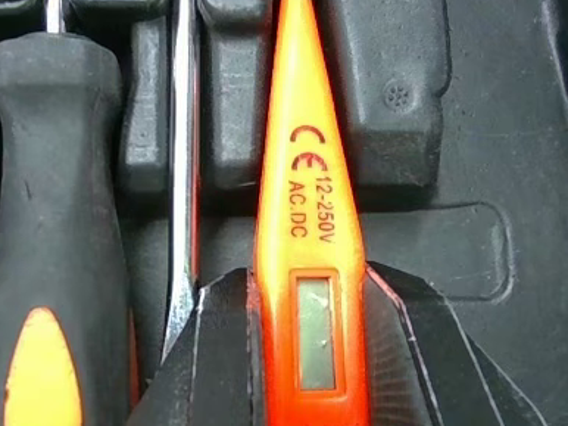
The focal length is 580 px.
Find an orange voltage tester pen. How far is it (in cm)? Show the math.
Location: (314, 198)
Endpoints: (253, 267), (365, 261)
Size in pixels = √((365 - 253)² + (267 - 261)²) = 112 px
Actual size ≈ 1.8 cm
Distance from the camera = focal length · actual size / size in pixels = 580 · 1.8 / 112 = 9.3 cm
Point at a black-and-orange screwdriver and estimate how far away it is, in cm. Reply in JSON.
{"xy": [49, 317], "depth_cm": 8.7}
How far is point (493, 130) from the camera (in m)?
0.119
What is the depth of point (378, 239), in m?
0.116
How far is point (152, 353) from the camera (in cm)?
10.4
